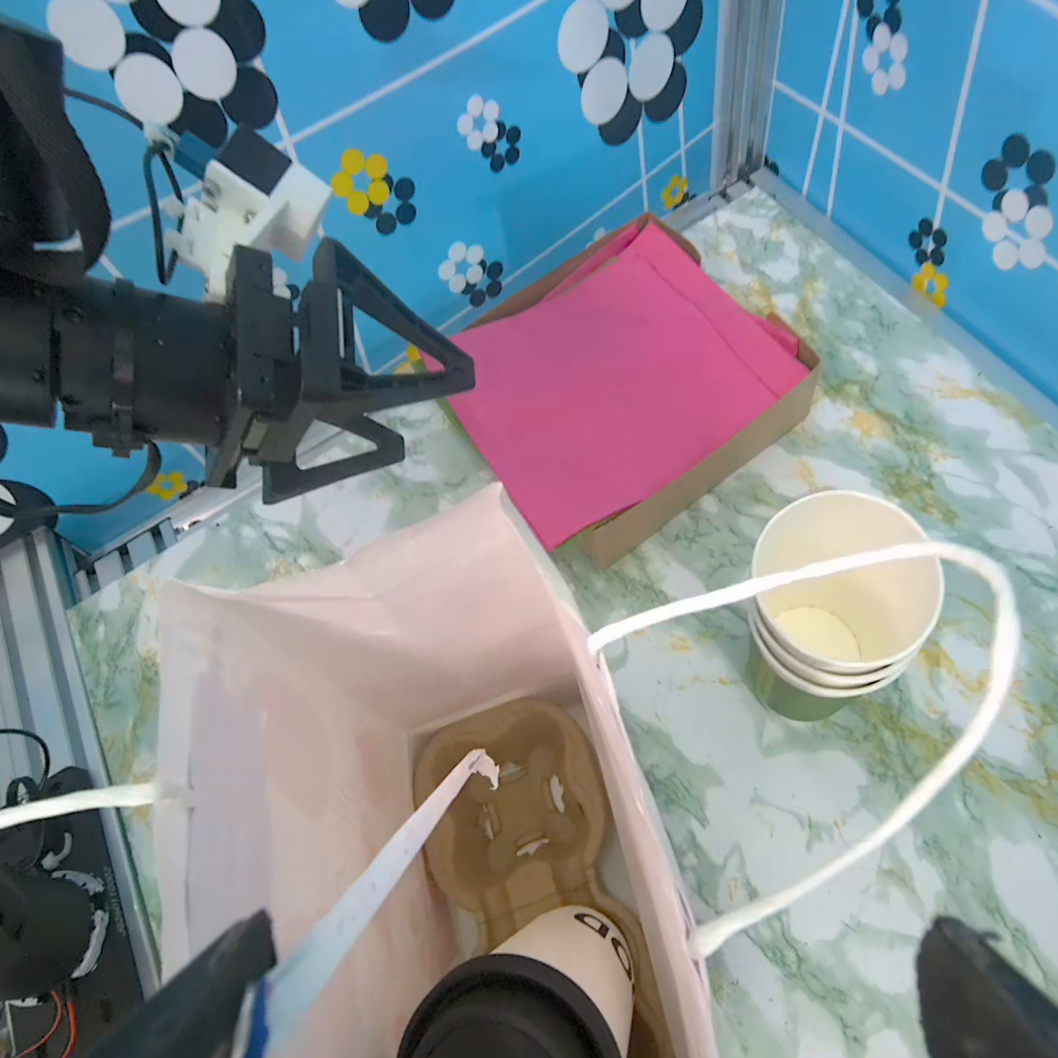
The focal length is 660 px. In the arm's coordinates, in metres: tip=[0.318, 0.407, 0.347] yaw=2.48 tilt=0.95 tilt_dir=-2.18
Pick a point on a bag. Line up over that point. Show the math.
Bag: pixel (317, 670)
Where the gripper would land: (613, 960)
Error right in the image ≈ -0.124 m
Error up in the image ≈ 0.101 m
Image right, in the arm's axes = (cos(yaw), sin(yaw)) = (cos(2.48), sin(2.48)) = (-0.789, 0.614)
Image up, in the arm's axes = (-sin(yaw), cos(yaw)) = (-0.614, -0.789)
Move = error right × image right + error up × image up = -0.124 × (-0.789, 0.614) + 0.101 × (-0.614, -0.789) = (0.036, -0.156) m
Target = tip + move = (0.318, 0.407) + (0.036, -0.156) = (0.354, 0.251) m
Length of the move = √(0.036² + (-0.156)²) = 0.160 m
Lined up already (within 0.02 m)? 0.160 ≥ 0.02, so no
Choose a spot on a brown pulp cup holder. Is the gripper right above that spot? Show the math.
Brown pulp cup holder: pixel (515, 847)
Where the gripper would land: (613, 960)
Error right in the image ≈ -0.063 m
Error up in the image ≈ 0.058 m
Image right, in the arm's axes = (cos(yaw), sin(yaw)) = (cos(2.48), sin(2.48)) = (-0.789, 0.614)
Image up, in the arm's axes = (-sin(yaw), cos(yaw)) = (-0.614, -0.789)
Move = error right × image right + error up × image up = -0.063 × (-0.789, 0.614) + 0.058 × (-0.614, -0.789) = (0.014, -0.084) m
Target = tip + move = (0.318, 0.407) + (0.014, -0.084) = (0.332, 0.323) m
Length of the move = √(0.014² + (-0.084)²) = 0.085 m
Lined up (within 0.02 m)? 0.085 ≥ 0.02, so no
